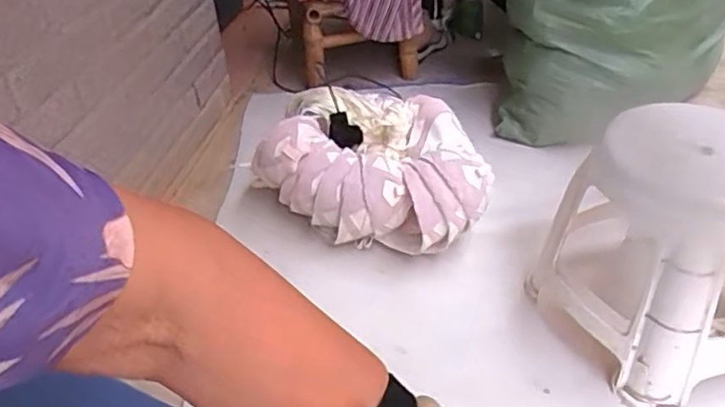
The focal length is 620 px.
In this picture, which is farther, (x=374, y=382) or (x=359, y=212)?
(x=359, y=212)

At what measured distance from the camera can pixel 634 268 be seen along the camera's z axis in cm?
97.9

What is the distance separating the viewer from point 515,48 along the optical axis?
1319 mm

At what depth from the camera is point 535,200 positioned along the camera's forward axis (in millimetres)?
1132

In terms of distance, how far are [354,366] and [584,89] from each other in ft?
3.60

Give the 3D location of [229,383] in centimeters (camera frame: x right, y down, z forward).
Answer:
(-6.1, 8.2, 28.9)

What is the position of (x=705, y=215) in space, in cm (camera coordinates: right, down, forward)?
(41.1, 1.4, 73.3)

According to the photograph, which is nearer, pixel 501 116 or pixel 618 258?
pixel 618 258

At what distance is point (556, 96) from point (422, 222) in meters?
0.50

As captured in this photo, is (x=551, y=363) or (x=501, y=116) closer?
(x=551, y=363)

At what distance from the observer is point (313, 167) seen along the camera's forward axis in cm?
106.2

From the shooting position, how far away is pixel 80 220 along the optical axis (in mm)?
228

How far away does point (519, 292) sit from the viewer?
1000mm

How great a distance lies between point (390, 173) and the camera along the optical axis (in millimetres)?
1023

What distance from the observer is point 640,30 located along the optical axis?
1136mm

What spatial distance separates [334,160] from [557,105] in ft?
1.79

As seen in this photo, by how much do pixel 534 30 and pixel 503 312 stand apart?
601mm

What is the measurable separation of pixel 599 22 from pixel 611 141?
0.46 meters

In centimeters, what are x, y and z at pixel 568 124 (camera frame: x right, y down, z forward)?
(45.0, -17.3, 132.4)

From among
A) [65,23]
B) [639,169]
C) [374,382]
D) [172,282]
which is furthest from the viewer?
[65,23]

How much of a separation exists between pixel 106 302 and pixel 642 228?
0.96m

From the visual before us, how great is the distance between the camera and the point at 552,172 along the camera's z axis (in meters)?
1.20

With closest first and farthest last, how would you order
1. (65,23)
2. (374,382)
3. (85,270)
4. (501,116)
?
(85,270) → (374,382) → (65,23) → (501,116)
